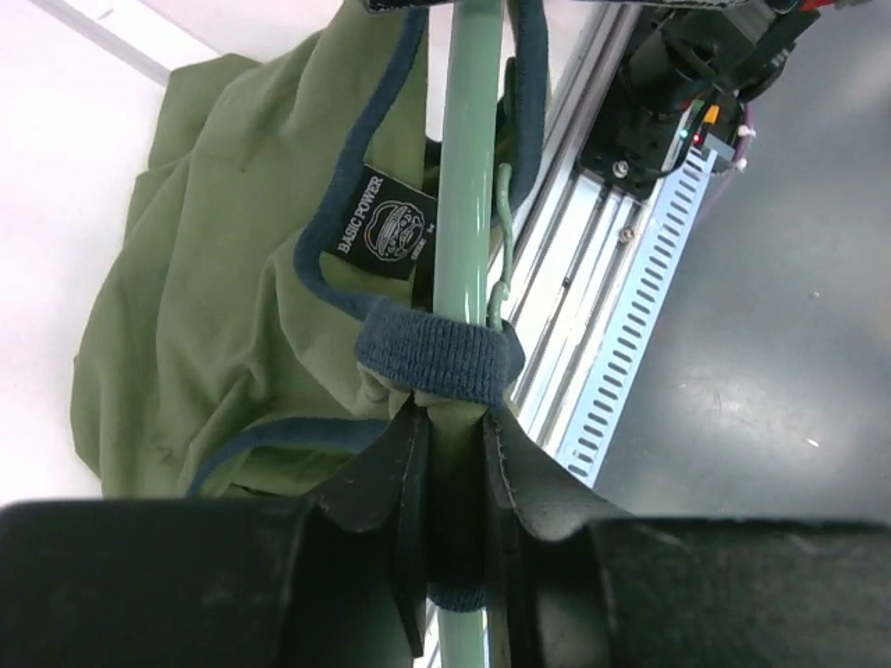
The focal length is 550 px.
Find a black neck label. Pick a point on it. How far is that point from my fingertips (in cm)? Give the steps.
Where the fingertips would meet: pixel (456, 405), depth ≈ 14.9 cm
Black neck label: pixel (384, 235), depth ≈ 21.7 cm
Forward = object depth − fingertip depth = 21.7 − 14.9 = 6.8 cm
Right of the fingertips ≈ -2.8 cm
Down from the fingertips ≈ -5.9 cm
Total distance = √(forward² + right² + down²) = √(6.8² + (-2.8)² + (-5.9)²) = 9.4 cm
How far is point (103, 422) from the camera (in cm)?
31.8
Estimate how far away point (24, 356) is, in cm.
33.9
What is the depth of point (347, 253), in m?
0.22
